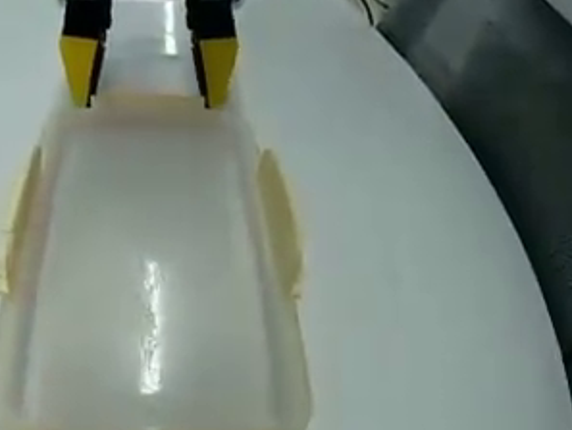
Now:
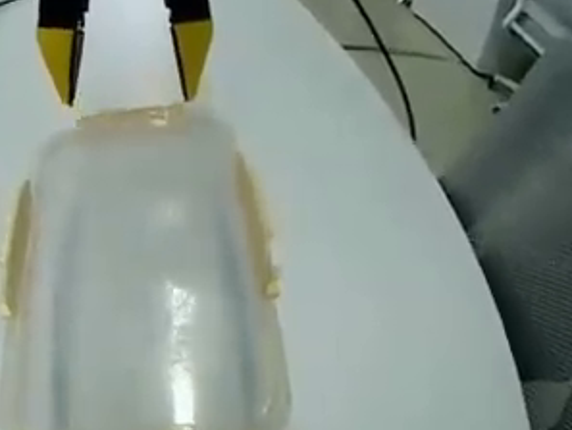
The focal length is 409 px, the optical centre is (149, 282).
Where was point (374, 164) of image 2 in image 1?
[324, 8]
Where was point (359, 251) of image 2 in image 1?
[304, 26]
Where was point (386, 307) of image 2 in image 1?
[322, 45]
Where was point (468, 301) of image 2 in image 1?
[391, 64]
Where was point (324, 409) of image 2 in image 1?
[275, 63]
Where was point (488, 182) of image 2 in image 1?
[409, 22]
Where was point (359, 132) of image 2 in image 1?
out of view
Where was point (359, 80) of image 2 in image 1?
out of view
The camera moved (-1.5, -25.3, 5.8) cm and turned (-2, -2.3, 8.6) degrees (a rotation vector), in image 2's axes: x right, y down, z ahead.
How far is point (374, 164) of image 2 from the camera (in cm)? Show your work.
Same point in image 1: (324, 8)
Lens distortion: too large to triangulate
Depth ≈ 27.3 cm
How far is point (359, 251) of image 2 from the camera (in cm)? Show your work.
Same point in image 1: (304, 26)
Lens distortion: too large to triangulate
Depth ≈ 23.8 cm
